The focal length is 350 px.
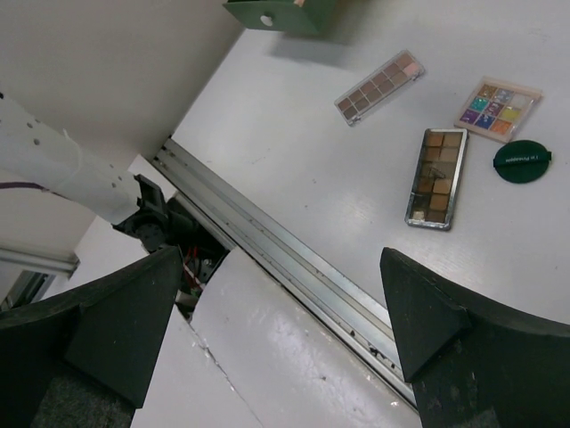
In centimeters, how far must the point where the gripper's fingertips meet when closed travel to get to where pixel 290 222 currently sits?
37.5

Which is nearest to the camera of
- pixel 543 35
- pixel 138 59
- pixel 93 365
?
pixel 93 365

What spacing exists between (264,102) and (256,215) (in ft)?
0.724

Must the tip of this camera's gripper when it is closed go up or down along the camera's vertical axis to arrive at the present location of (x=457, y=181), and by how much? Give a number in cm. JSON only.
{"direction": "up", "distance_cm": 5.5}

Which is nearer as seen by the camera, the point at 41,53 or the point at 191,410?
the point at 191,410

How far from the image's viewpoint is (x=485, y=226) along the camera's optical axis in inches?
15.22

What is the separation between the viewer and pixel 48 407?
73 mm

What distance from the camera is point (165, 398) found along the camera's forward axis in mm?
534

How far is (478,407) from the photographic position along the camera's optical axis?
0.073 meters

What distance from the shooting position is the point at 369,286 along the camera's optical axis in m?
0.432

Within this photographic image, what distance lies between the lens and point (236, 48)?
0.750 m

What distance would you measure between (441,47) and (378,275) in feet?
1.092

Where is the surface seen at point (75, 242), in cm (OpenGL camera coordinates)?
(-49.7, -6.9, -79.0)

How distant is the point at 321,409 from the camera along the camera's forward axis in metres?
0.407

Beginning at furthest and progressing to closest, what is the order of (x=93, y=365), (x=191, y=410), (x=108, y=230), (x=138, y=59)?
(x=108, y=230) → (x=138, y=59) → (x=191, y=410) → (x=93, y=365)

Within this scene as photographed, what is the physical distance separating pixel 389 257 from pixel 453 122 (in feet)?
1.205

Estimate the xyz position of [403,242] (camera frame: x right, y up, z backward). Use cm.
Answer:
(13.6, -3.7, -42.8)

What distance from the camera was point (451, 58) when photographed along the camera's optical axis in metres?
0.477

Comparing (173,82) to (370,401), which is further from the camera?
(173,82)

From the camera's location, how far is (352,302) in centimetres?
44.1

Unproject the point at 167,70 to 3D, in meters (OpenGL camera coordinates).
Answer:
(-0.267, 0.300, -0.740)

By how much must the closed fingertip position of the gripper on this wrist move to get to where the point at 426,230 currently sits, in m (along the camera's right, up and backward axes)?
(0.166, -0.004, -0.270)

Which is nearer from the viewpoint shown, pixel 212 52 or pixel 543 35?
pixel 543 35

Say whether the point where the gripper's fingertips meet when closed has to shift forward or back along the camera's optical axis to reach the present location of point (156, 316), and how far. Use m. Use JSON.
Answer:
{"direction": "back", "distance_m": 0.025}

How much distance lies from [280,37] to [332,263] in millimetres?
470

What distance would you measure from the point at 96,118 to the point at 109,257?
0.284 meters

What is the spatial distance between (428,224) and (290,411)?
0.283 m
